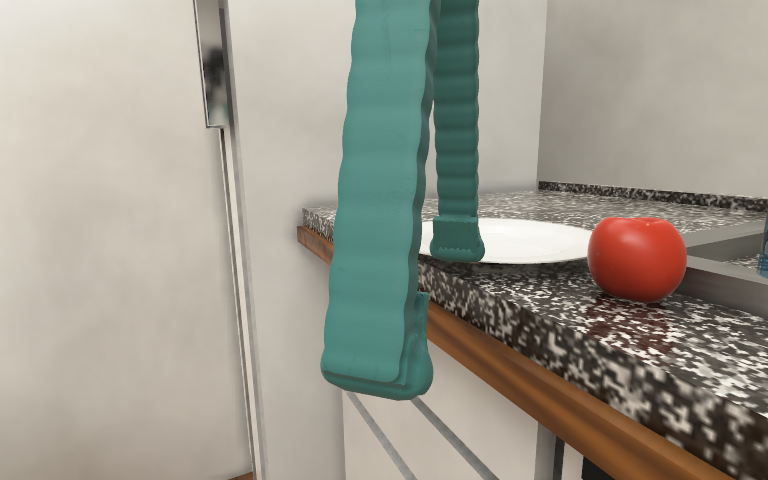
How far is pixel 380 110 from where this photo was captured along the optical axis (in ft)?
0.552

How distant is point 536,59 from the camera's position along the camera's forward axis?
113.9cm

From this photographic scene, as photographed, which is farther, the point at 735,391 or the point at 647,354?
the point at 647,354

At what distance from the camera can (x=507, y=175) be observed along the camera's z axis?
1170 mm

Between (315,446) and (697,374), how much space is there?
1.007 metres

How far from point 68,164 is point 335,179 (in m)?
0.671

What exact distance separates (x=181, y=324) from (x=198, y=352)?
0.338 feet

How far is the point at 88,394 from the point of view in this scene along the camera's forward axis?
1137 millimetres

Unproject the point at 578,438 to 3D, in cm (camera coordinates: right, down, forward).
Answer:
(13.0, 13.3, 27.8)

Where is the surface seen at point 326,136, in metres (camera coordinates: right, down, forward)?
(-0.128, -0.230, 0.926)

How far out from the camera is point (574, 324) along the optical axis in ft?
0.985

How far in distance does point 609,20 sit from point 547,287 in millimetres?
1633

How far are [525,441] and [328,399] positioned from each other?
2.426 ft

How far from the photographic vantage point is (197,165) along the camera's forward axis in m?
1.149

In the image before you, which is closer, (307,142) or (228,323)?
(307,142)

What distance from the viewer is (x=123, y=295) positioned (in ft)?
3.704

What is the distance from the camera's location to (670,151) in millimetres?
1424

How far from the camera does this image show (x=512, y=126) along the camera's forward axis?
1145 millimetres

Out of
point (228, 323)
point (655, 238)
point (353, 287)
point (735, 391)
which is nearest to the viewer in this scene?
point (353, 287)

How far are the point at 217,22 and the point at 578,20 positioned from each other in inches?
58.38

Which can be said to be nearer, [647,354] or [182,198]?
[647,354]

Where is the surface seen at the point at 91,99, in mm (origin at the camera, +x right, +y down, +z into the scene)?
(-717, -344, 1020)

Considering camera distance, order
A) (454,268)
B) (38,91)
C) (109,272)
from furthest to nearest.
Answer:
(109,272)
(38,91)
(454,268)
